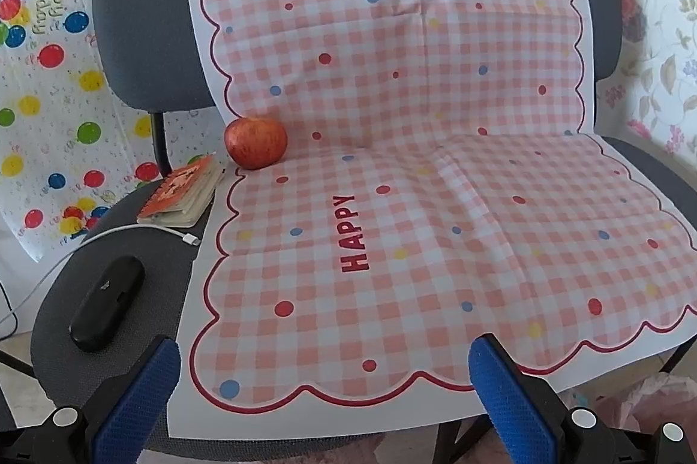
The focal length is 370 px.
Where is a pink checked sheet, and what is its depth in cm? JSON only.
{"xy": [426, 212], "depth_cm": 33.9}
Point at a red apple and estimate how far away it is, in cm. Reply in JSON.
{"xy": [255, 142], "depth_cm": 44.4}
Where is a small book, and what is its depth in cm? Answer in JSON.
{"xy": [183, 195], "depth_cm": 38.6}
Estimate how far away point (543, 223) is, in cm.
32.3
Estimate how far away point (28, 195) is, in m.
0.583
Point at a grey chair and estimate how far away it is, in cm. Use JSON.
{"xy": [139, 26], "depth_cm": 38.7}
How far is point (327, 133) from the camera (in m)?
0.499
